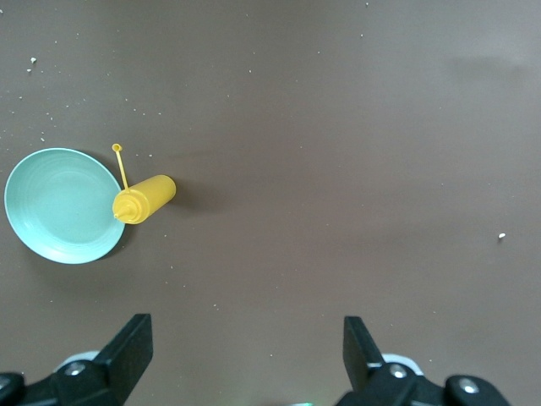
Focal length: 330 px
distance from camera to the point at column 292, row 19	20.0 inches
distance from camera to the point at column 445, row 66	20.8 inches
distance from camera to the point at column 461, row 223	23.1 inches
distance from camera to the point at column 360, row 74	20.8 inches
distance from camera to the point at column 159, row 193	18.9 inches
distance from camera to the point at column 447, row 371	25.7 inches
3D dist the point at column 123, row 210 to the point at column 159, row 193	3.0 inches
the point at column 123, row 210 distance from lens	16.2 inches
